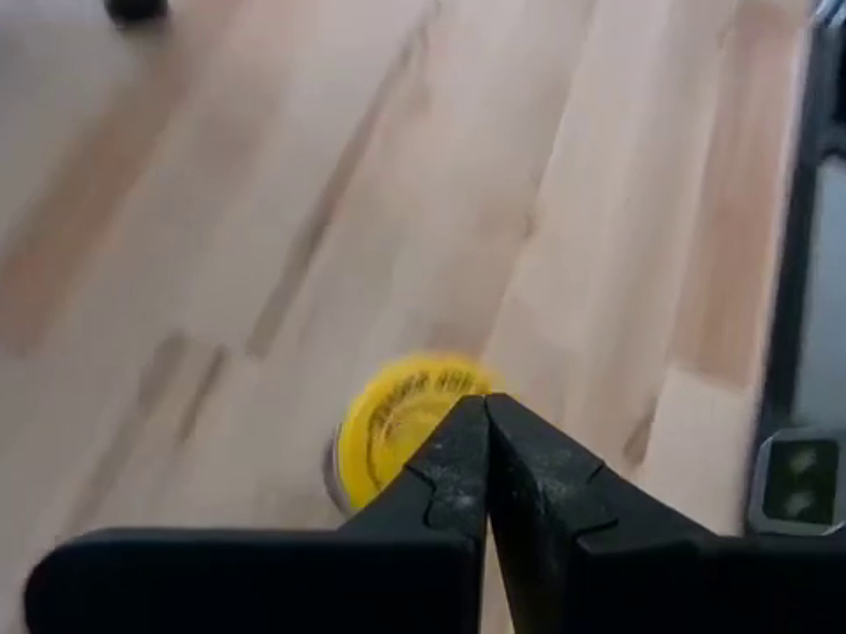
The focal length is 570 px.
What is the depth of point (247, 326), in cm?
24.7
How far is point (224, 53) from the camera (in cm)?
28.4
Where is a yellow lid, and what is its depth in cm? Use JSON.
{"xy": [404, 404], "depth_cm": 14.1}
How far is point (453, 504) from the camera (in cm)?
6.5
